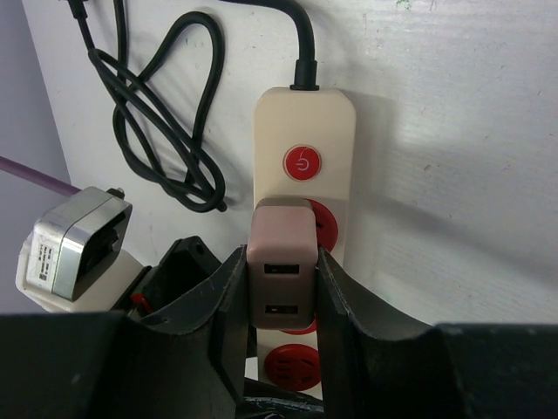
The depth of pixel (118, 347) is 3.4 cm.
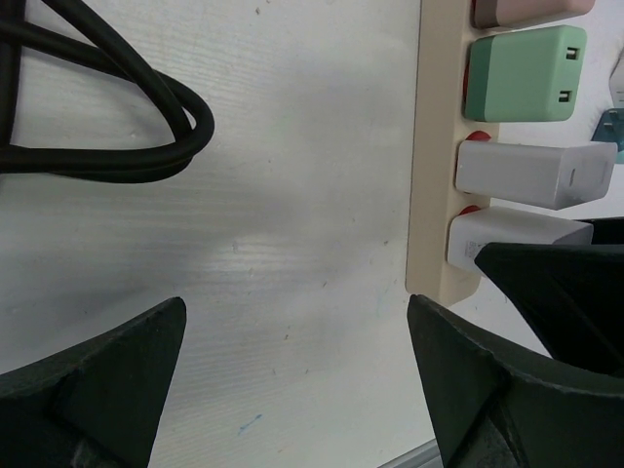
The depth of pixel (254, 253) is 18.6 cm.
